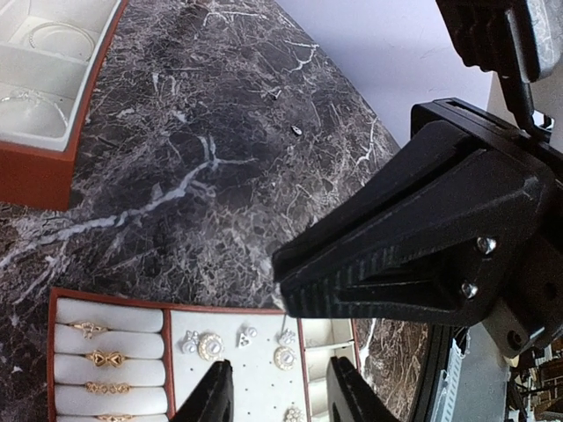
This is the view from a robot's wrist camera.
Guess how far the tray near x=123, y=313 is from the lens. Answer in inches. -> about 5.1 inches
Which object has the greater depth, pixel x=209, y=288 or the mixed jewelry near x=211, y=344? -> pixel x=209, y=288
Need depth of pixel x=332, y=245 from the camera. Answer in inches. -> about 3.4 inches
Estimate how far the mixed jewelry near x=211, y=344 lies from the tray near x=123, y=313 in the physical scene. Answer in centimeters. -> about 4.8 centimeters
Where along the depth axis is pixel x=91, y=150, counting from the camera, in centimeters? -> about 17.0 centimeters
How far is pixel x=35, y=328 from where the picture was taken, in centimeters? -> about 11.3 centimeters
